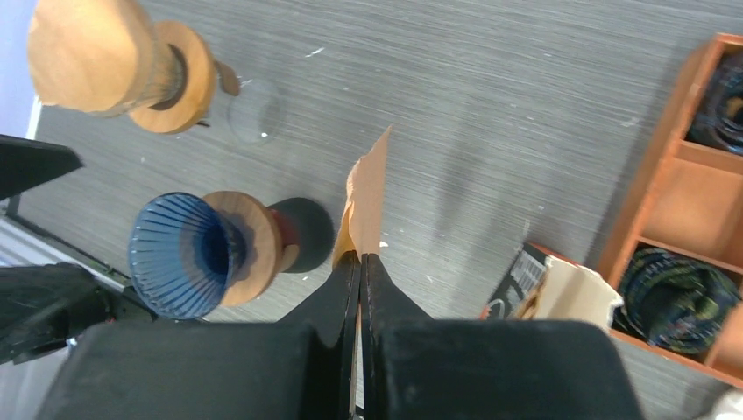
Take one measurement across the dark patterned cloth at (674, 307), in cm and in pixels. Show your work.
Physical span ≈ 7.6 cm
Endpoints: (662, 347), (691, 259)
Apparent span = √((691 − 662)² + (347 − 259)²) = 93 px
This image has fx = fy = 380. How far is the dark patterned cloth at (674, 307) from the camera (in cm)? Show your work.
Depth = focal length × physical span ÷ apparent span = 380 × 7.6 ÷ 93 = 31.1 cm
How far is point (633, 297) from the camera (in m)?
0.312
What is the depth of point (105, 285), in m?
0.547
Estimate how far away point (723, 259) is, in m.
0.332
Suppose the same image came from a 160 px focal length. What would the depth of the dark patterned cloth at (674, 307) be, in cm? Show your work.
Depth = focal length × physical span ÷ apparent span = 160 × 7.6 ÷ 93 = 13.1 cm
